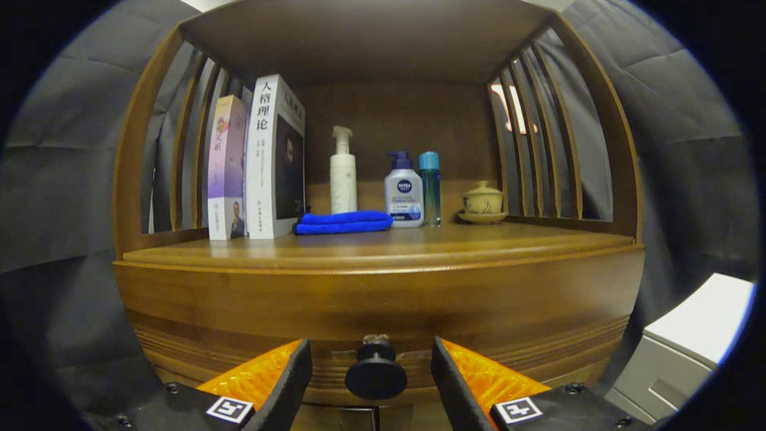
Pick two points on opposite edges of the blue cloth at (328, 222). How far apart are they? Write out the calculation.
True span ~ 13.7 cm
Edges: (294, 225), (392, 219)
Span in the image = sqrt((392 - 294)**2 + (225 - 219)**2) = 98 px
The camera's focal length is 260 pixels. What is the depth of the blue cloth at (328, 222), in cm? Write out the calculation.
Distance from the camera = focal length * true span / span in the image = 260 * 13.7 / 98 = 36.3 cm
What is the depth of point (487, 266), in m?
0.17
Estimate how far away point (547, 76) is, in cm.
26.5
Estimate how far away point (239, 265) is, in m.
0.17
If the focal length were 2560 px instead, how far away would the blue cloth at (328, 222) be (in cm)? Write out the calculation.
Distance from the camera = focal length * true span / span in the image = 2560 * 13.7 / 98 = 357.9 cm
